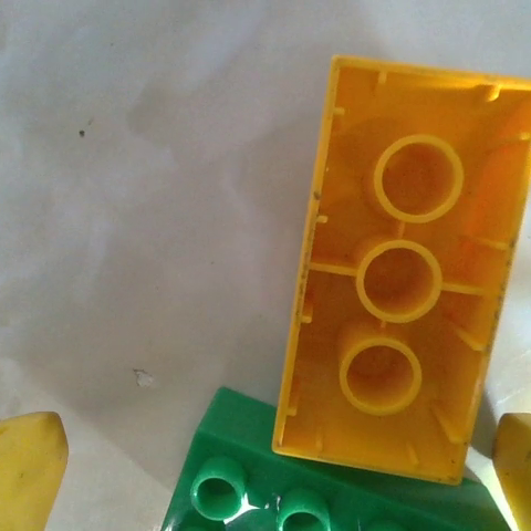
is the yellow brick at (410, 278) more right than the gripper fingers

Yes

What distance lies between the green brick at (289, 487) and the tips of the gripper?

The gap is 0.017 metres.

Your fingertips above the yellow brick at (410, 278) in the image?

No.

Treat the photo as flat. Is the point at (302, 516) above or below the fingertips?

In the photo, the point at (302, 516) is below the fingertips.

